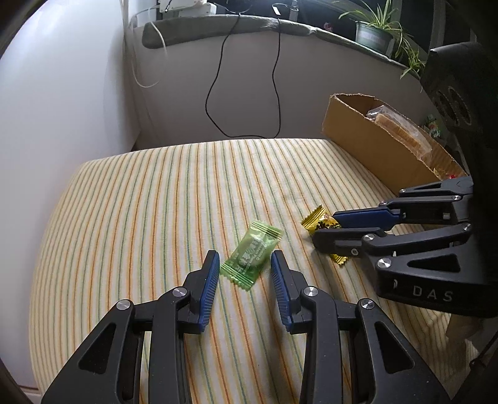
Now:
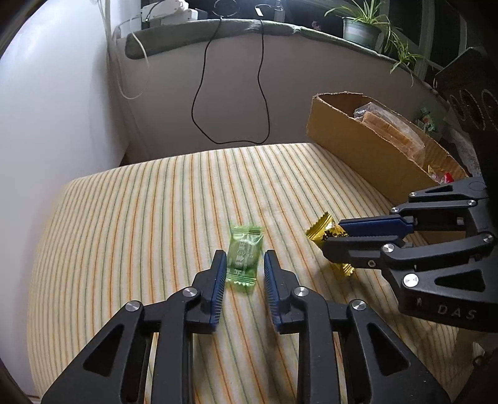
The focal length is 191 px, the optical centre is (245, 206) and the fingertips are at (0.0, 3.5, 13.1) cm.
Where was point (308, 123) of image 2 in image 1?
[324, 121]
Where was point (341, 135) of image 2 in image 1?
[356, 134]
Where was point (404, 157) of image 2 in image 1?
[414, 157]
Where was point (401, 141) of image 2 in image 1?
[410, 144]
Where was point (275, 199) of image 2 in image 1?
[297, 188]
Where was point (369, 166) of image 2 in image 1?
[381, 164]
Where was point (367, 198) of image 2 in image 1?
[379, 194]
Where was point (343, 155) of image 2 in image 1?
[357, 152]
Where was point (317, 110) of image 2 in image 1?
[334, 109]
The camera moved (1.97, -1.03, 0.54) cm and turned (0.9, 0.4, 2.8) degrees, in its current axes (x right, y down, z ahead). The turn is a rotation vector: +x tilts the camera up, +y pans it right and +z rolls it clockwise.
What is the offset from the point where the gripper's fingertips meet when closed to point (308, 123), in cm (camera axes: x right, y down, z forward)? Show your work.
In image 1: (324, 121)
Lens distortion: too large to triangulate
Estimated depth ≈ 23.5 cm
Right of the camera ≈ 8.6 cm
Down from the camera ≈ -11.4 cm
From the fingertips = (right, down, depth) - fingertips = (8.6, -11.4, 23.5) - (0.0, 3.5, 13.1) = (8.6, -14.9, 10.4) cm
Between the fingers? no
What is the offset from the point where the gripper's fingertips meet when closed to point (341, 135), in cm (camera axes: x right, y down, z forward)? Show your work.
In image 1: (356, 134)
Lens distortion: too large to triangulate
Estimated depth ≈ 19.6 cm
Right of the camera ≈ 11.5 cm
Down from the camera ≈ -8.4 cm
From the fingertips = (right, down, depth) - fingertips = (11.5, -8.4, 19.6) - (0.0, 3.5, 13.1) = (11.5, -11.9, 6.5) cm
Between the fingers? no
